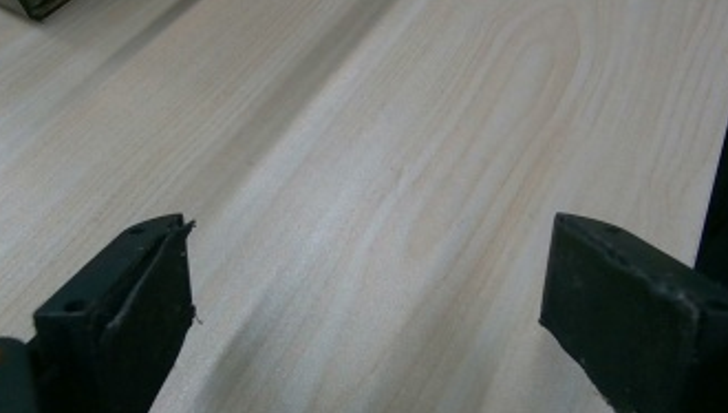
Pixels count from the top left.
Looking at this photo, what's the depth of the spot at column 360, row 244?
~6 in
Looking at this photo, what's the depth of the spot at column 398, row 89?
~7 in
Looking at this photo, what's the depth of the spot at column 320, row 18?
~8 in
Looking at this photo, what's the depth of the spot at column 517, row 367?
~5 in
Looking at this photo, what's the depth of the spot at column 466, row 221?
~6 in
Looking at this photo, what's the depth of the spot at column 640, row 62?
~7 in
